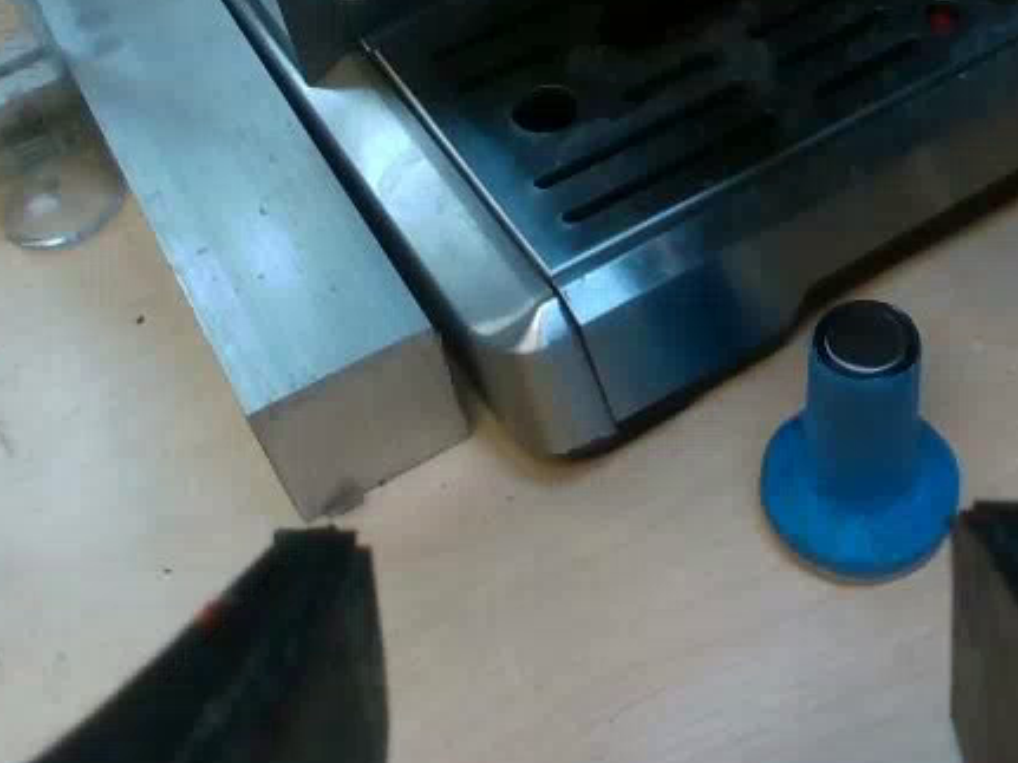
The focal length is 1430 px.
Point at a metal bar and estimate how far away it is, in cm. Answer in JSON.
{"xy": [185, 150], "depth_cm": 41.2}
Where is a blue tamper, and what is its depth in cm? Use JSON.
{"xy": [863, 450], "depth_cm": 33.3}
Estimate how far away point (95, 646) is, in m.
0.373
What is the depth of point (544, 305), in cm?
35.7
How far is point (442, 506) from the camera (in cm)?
38.8
